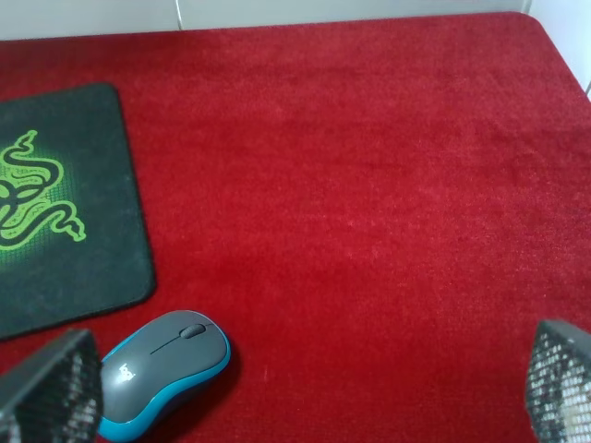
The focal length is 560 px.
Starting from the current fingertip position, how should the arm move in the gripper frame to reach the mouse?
7.7 cm to the left, 14.4 cm down and 18.8 cm forward
